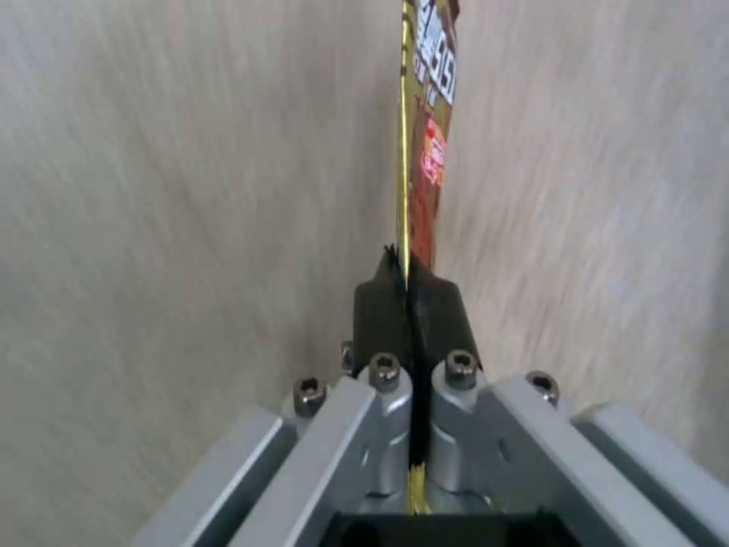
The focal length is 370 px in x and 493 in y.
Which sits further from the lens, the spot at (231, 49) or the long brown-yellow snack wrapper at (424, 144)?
The spot at (231, 49) is further away.
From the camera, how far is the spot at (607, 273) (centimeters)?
26.8 cm, roughly.
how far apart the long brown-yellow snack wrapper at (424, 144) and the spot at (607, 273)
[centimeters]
approx 20.1 cm
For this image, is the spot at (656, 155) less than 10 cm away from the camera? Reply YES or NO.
NO
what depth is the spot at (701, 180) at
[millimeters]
Its depth is about 316 mm.
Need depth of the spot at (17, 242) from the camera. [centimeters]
16.4 cm from the camera.
